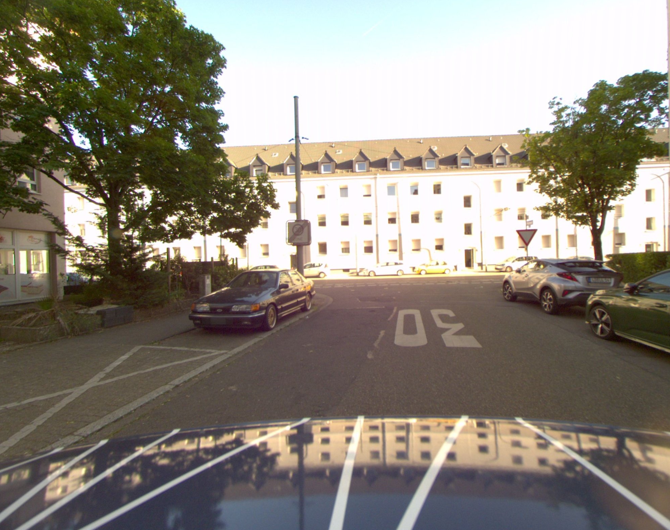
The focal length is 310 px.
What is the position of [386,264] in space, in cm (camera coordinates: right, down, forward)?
(521, -4, 2987)

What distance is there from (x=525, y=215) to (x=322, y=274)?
23.0 m

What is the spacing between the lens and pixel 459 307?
32.5ft

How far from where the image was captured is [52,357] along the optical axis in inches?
241

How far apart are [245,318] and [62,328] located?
3.78 m

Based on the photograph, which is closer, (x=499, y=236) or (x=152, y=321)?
(x=152, y=321)

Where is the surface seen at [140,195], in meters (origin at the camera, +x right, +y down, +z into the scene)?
(-8.15, -2.96, 13.88)

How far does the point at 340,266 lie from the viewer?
33917 millimetres

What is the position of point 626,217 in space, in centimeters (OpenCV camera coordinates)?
(3122, -506, 3000)

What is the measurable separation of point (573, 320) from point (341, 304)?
7.48 m

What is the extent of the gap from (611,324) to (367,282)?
17247 mm

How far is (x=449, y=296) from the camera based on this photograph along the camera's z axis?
12621mm

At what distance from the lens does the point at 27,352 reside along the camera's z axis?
6.35 meters

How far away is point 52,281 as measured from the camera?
15.3 metres

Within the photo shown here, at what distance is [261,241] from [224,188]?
916 inches

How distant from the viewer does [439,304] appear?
1069 cm

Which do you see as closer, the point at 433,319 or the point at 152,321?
the point at 433,319

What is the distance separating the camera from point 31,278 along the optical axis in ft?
47.5

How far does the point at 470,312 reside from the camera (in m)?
9.11

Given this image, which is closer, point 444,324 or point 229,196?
point 444,324

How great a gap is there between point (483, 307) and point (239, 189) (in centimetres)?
1018

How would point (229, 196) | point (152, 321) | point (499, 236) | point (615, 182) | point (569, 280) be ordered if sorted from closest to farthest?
point (569, 280) < point (152, 321) < point (229, 196) < point (615, 182) < point (499, 236)

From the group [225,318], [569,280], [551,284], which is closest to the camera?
[225,318]
